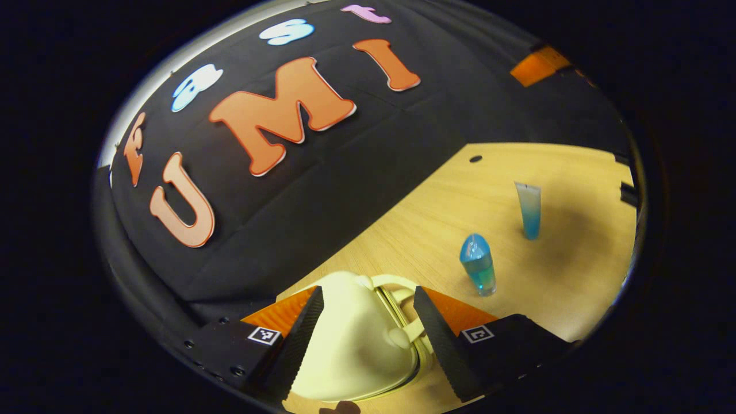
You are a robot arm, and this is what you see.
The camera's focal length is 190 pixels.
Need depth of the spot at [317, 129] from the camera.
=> 50 centimeters
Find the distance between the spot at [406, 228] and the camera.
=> 56 centimeters
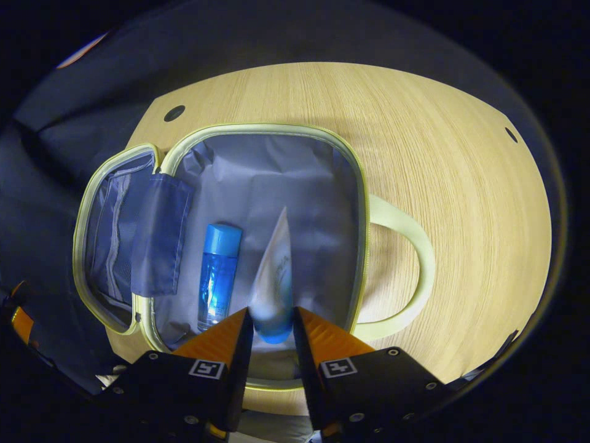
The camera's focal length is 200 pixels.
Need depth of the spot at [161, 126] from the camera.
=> 31 centimeters
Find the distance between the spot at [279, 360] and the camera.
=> 16 centimeters
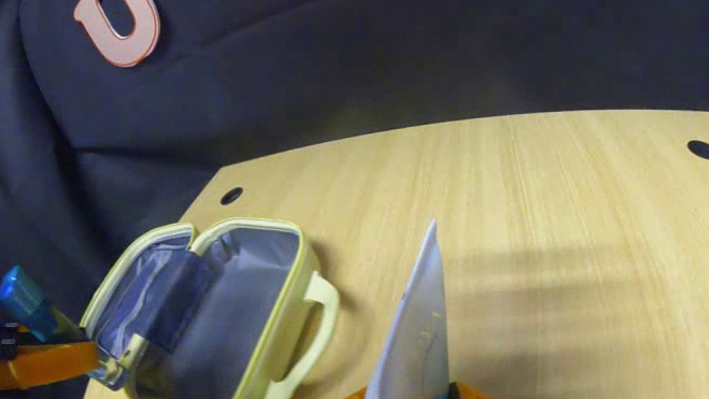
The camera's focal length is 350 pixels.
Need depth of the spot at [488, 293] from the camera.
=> 30 centimeters
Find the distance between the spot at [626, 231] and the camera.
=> 28 centimeters
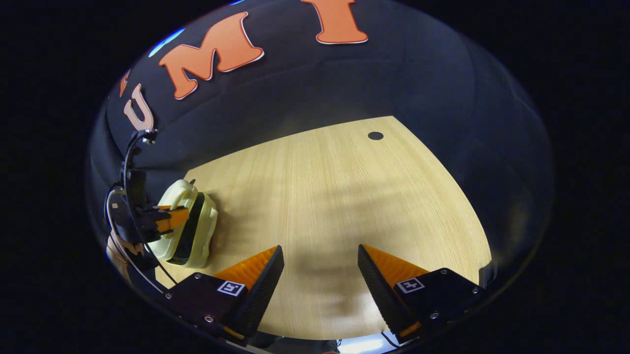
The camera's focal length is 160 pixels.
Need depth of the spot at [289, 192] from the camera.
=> 42 centimeters
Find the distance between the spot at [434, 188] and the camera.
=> 31 centimeters
